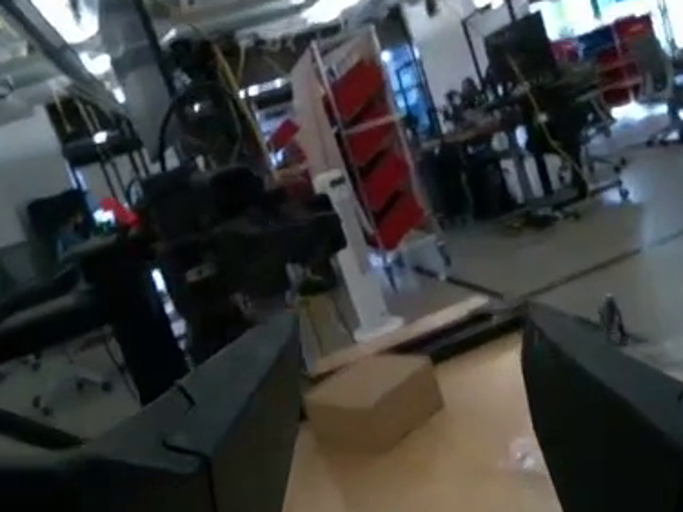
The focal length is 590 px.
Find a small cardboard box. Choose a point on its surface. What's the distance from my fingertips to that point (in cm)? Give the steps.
Where the fingertips would meet: pixel (407, 337), depth ≈ 10.9 cm
Small cardboard box: pixel (376, 398), depth ≈ 57.6 cm
Forward = object depth − fingertip depth = 57.6 − 10.9 = 46.7 cm
Right of the fingertips ≈ 1.6 cm
Down from the fingertips ≈ 14.0 cm
Total distance = √(forward² + right² + down²) = √(46.7² + 1.6² + 14.0²) = 48.8 cm
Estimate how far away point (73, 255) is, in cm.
103.2
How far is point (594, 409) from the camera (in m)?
0.076
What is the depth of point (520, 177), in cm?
437.0
